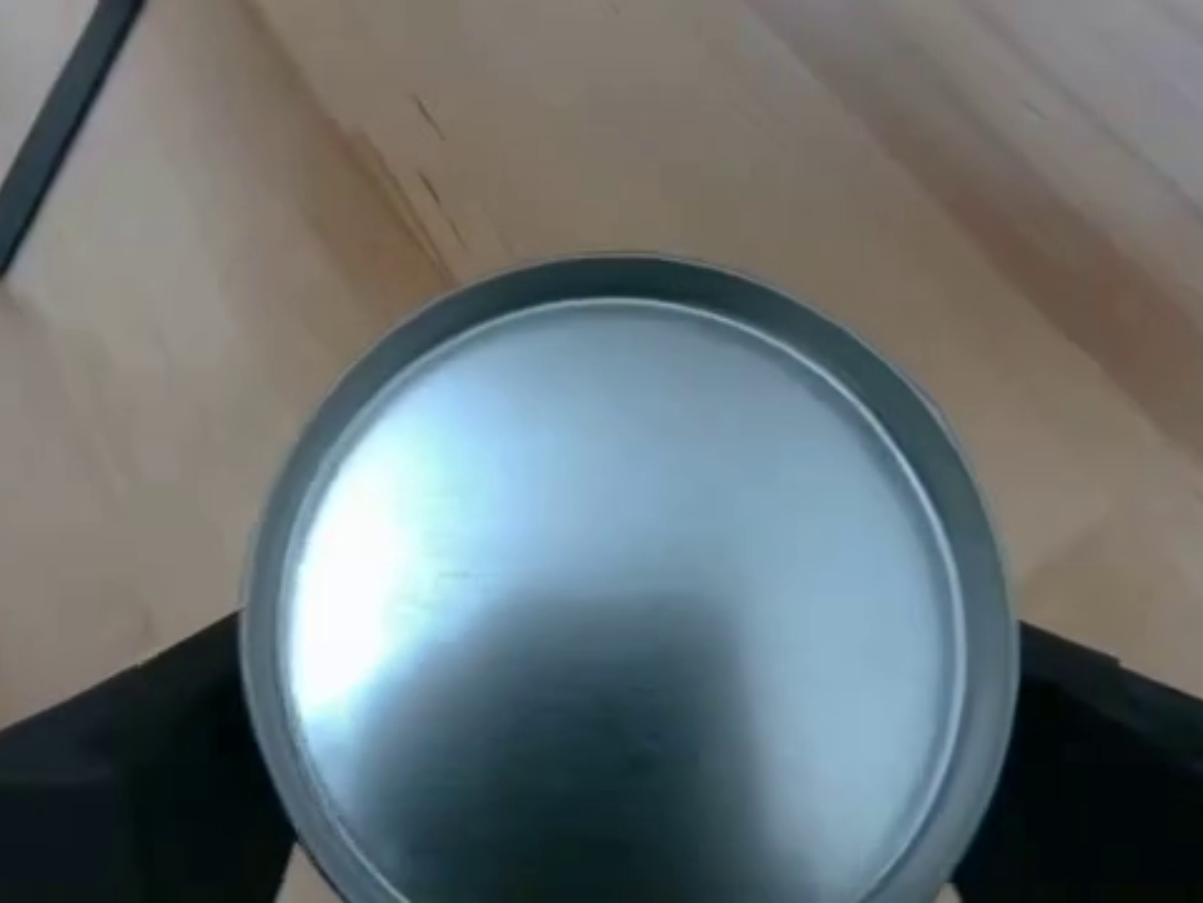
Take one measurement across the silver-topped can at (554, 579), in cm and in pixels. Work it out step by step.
Physical span ~ 6.9 cm
Opposite edges: (251, 579), (1003, 579)
Apparent span = 1003 - 251 = 752 px
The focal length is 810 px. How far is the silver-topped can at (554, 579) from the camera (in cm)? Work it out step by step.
Depth = focal length * physical span / apparent span = 810 * 6.9 / 752 = 7.4 cm
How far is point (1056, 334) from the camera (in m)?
0.182
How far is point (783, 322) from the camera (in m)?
0.079
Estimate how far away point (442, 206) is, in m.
0.199
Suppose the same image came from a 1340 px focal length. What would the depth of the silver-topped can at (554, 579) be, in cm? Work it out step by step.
Depth = focal length * physical span / apparent span = 1340 * 6.9 / 752 = 12.3 cm
